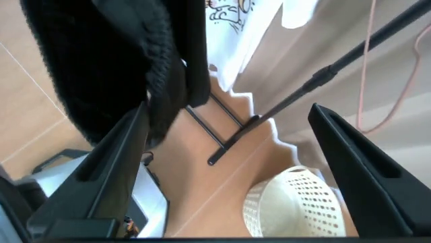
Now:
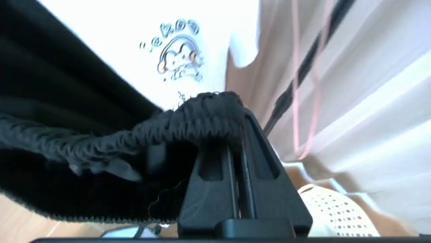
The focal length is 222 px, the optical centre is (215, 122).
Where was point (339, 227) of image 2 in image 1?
[309, 211]
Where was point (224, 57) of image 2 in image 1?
[275, 9]
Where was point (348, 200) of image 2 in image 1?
[329, 191]
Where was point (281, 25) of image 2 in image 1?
out of view
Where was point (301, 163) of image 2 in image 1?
[295, 146]
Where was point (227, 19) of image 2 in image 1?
out of view
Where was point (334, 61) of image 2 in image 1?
[382, 54]
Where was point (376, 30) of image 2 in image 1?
out of view
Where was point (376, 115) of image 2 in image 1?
[396, 122]
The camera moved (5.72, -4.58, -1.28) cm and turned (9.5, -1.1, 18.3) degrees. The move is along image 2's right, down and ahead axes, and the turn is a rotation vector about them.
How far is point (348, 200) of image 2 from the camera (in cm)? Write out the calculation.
In image 1: (329, 191)
Lens distortion: small
Corrected for the turn = (329, 191) rotated by (-9.5, 1.1, -18.3) degrees = (364, 190)
Disparity in x = 364 - 348 = 16 px
Pixels from centre = 364 - 215 = 149 px
Depth = (focal length · move right - pixels from centre · move ahead) / disparity = (222 · 5.72 - 149 · (-1.28)) / 16 = (1269.84 - (-190.72)) / 16 = 1460.56 / 16 = 91.3 cm
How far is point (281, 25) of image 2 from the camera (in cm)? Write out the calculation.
In image 1: out of view, so can't triangulate
Depth ≈ 59.2 cm
